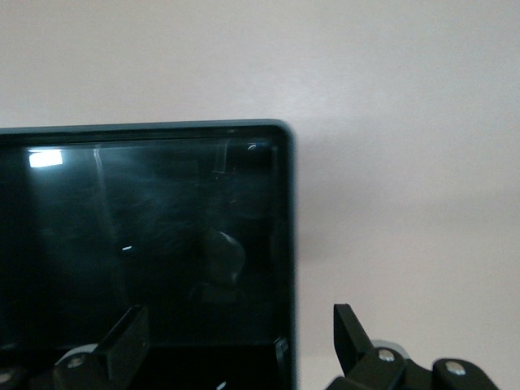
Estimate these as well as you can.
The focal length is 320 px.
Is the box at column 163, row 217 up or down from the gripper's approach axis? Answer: Up.
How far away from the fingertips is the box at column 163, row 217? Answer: 7.0 inches.
